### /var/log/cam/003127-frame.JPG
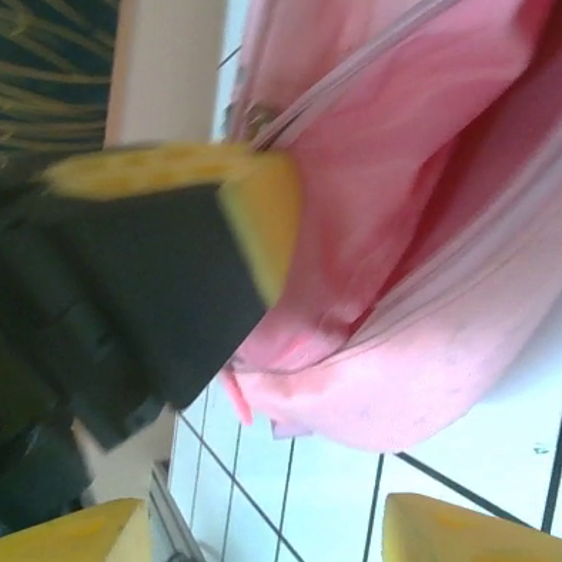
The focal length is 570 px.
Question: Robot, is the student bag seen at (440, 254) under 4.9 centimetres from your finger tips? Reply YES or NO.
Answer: NO

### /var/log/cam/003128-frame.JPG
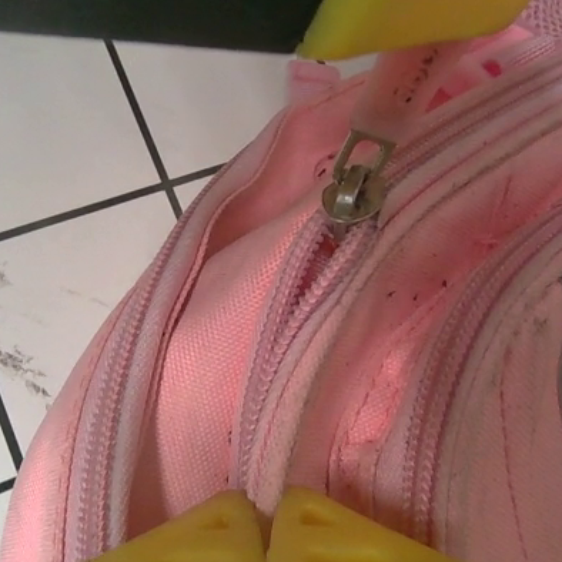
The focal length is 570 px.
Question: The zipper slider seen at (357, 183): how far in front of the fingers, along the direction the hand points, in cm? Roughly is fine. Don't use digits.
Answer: Three centimetres

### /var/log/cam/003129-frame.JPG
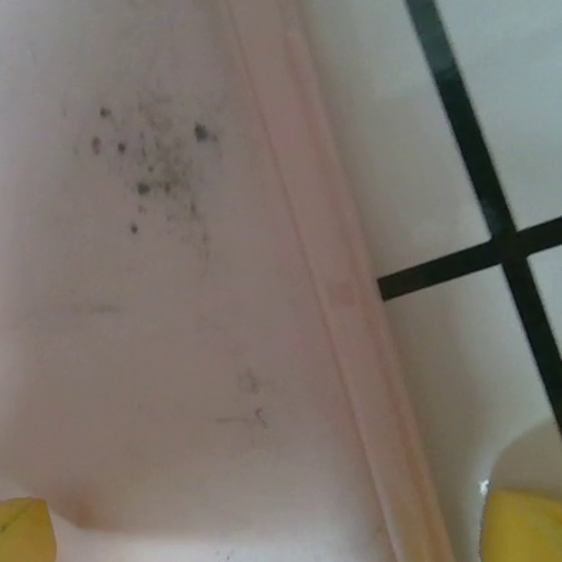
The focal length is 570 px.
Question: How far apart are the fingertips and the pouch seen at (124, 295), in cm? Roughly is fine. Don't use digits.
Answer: Four centimetres

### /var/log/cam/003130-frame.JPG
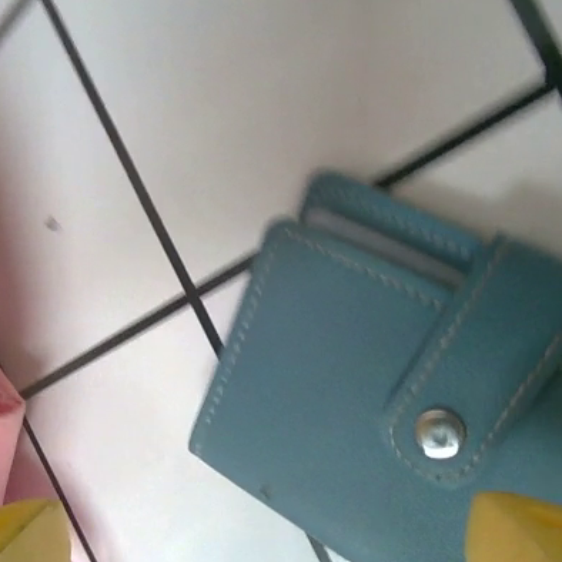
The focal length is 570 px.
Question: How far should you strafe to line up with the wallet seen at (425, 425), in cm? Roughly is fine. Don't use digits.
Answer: Right: three centimetres

